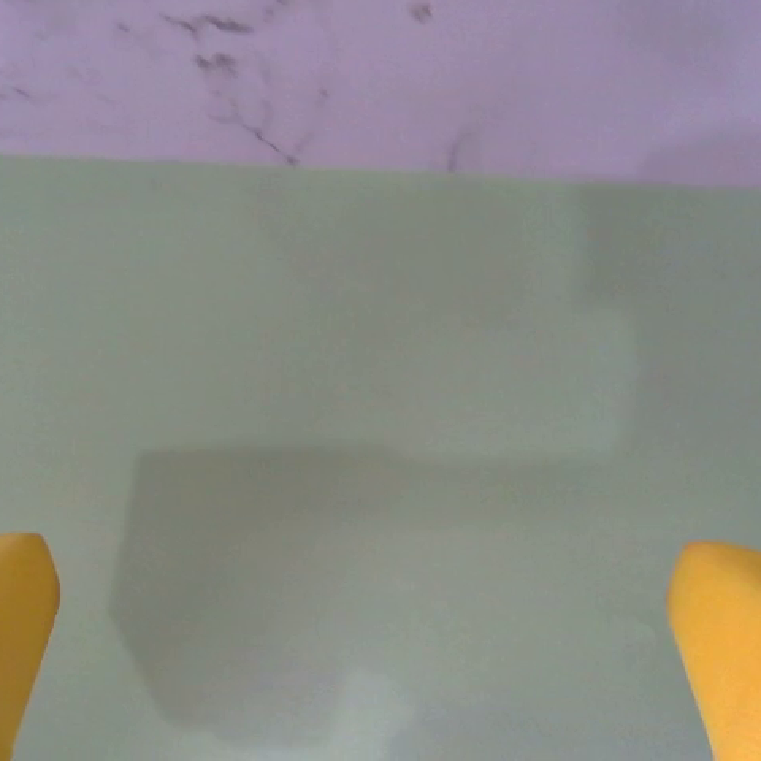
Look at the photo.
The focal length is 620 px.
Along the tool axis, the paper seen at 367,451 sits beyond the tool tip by 0.031 meters.
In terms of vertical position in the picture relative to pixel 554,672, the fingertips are further up.
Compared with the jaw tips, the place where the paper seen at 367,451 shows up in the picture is higher.
